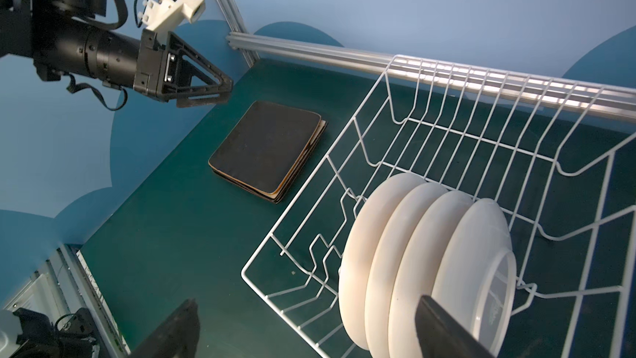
The Euclidean distance from the gripper fingertips to the plate at pixel (388, 194) is 18.2 centimetres.
